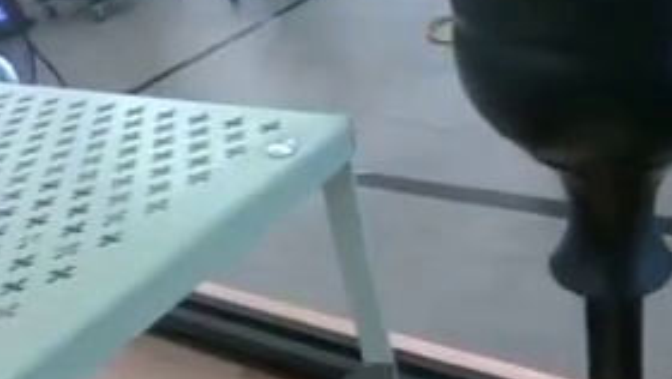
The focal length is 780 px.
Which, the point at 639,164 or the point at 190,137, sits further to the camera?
the point at 190,137

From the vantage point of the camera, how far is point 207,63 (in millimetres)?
3583

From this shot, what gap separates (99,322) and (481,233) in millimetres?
1831

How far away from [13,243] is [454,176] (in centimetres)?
205.8

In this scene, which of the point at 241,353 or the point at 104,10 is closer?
the point at 241,353

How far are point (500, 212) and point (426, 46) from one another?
1354 mm

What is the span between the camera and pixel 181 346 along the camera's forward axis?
0.397m

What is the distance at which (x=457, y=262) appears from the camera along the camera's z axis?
1.870 metres

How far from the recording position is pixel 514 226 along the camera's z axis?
1.947 m

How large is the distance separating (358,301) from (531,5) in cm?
21.7

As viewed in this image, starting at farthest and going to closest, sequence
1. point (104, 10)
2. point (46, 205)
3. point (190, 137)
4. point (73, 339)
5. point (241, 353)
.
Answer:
point (104, 10) → point (241, 353) → point (190, 137) → point (46, 205) → point (73, 339)

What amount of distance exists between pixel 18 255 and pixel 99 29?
4.368 m

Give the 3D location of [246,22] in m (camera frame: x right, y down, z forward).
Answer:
(-0.414, -0.798, 4.002)

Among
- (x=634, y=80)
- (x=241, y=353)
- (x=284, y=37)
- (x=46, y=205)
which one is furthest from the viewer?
(x=284, y=37)

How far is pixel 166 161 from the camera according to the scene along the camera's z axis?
247 mm

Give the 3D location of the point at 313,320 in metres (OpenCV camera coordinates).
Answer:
(-0.009, 0.060, 0.359)

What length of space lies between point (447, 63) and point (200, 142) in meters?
2.830

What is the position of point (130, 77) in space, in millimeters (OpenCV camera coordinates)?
(-859, -468, 3599)

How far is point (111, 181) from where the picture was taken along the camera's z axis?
24.4cm

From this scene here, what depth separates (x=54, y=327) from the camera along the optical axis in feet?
0.592

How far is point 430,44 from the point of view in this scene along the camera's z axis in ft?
10.596

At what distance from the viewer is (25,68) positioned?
346.3cm

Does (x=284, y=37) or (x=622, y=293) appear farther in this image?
(x=284, y=37)
